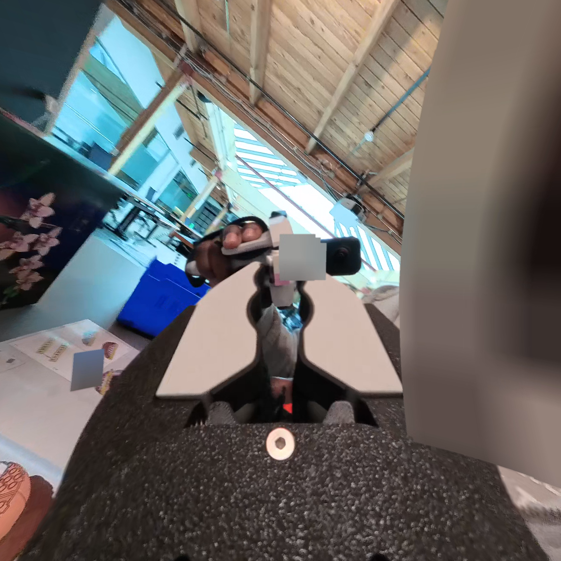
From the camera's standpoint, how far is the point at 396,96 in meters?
2.711

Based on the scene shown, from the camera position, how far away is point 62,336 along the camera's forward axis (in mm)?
292

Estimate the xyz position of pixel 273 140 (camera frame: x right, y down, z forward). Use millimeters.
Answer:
(-122, -2597, 4372)

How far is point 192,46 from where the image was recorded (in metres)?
3.729

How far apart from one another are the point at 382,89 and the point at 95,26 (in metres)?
3.392

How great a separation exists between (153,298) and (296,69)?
4.160 metres

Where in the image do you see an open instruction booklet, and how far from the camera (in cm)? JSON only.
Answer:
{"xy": [60, 346], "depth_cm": 27.7}

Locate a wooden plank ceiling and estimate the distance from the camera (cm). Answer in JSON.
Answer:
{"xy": [318, 60], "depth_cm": 294.5}

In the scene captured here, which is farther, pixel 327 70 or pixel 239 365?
pixel 327 70

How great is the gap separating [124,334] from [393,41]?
3.330 meters

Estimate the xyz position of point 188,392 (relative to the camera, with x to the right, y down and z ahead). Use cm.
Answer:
(-2.5, 3.0, 6.4)

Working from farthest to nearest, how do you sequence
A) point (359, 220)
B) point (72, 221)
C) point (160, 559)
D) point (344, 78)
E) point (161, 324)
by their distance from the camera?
point (359, 220)
point (344, 78)
point (161, 324)
point (72, 221)
point (160, 559)

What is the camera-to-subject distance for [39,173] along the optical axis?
20.5 cm

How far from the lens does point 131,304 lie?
39.1 cm

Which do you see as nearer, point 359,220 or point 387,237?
point 359,220

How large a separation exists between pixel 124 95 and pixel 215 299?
20.016ft

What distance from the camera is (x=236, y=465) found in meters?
0.047

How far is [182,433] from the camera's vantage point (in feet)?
0.170

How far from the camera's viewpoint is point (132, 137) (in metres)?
3.743
